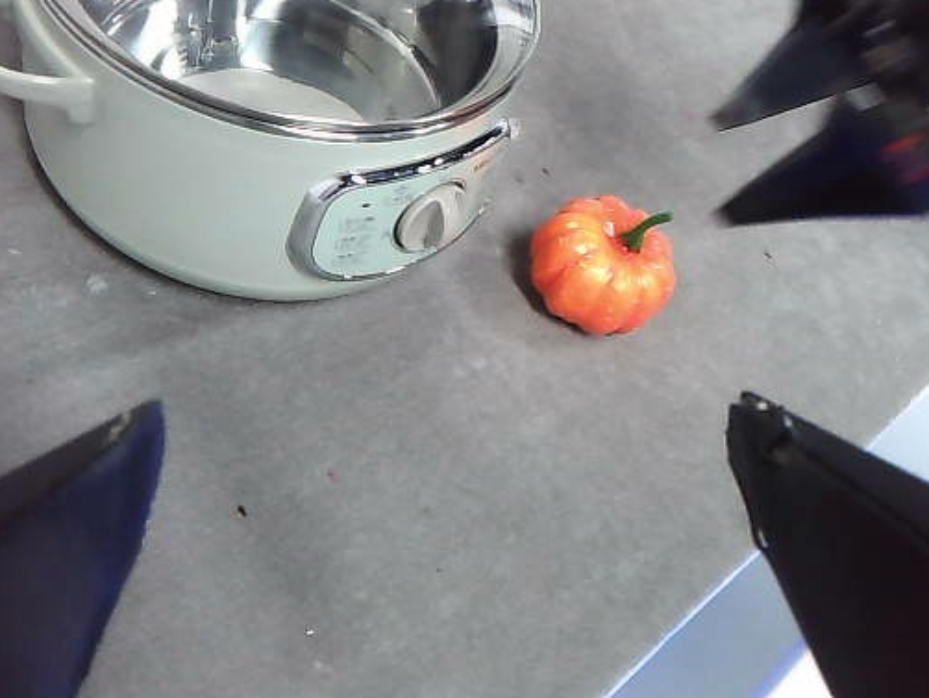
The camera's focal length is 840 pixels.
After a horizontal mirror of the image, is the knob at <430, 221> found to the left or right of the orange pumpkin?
right

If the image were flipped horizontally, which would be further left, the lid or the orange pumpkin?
the orange pumpkin

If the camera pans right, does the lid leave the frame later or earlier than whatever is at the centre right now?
earlier

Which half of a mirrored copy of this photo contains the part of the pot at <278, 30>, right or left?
right

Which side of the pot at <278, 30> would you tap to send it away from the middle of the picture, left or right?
right

